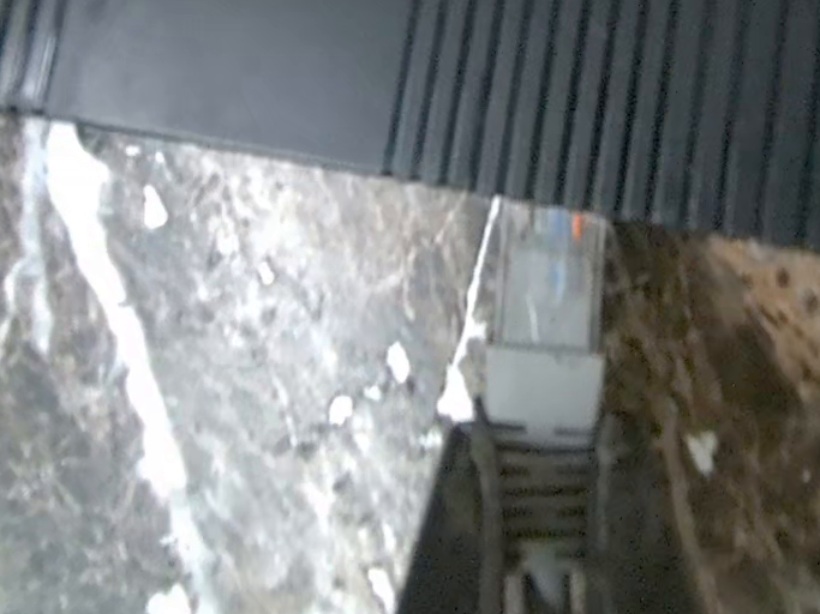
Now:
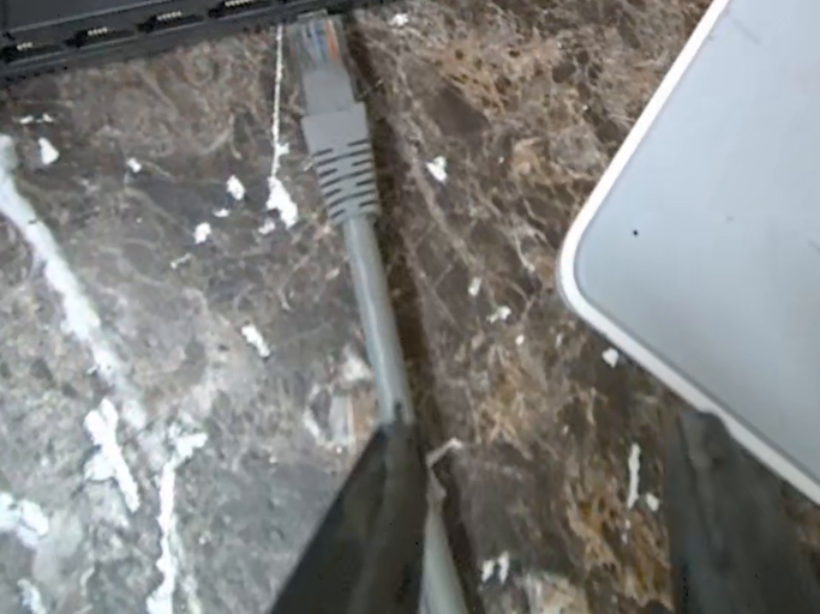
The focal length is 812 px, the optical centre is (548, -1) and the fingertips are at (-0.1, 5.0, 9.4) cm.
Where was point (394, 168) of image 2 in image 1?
[635, 423]
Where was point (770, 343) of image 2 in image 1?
out of view
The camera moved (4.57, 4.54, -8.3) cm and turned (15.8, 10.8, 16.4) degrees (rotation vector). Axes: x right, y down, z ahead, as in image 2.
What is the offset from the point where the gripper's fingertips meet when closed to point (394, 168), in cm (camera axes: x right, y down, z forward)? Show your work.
In image 1: (635, 423)
Lens distortion: small
Corrected for the turn = (635, 423) rotated by (-15.8, -10.8, -16.4) degrees = (659, 719)
Shift in y = 719 - 168 = 551 px
Pixels from centre = 719 - (-1) = 720 px
Depth = (focal length * move down - pixels from centre * move ahead) / shift = (812 * 4.54 - 720 * (-8.3)) / 551 = (3686.48 - (-5976)) / 551 = 9662.48 / 551 = 17.5 cm
Right of the camera ~ -3.3 cm
Down from the camera ~ 3.4 cm
From the fingertips = (right, down, depth) - fingertips = (-3.3, 3.4, 17.5) - (-0.1, 5.0, 9.4) = (-3.2, -1.6, 8.1) cm
Between the fingers? no
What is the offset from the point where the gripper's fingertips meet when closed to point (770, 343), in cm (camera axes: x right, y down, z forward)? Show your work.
In image 1: out of view, so can't triangulate
Depth ~ 14.9 cm
Right of the camera ~ 4.1 cm
Down from the camera ~ 5.9 cm
From the fingertips = (right, down, depth) - fingertips = (4.1, 5.9, 14.9) - (-0.1, 5.0, 9.4) = (4.2, 0.9, 5.5) cm
Between the fingers? no
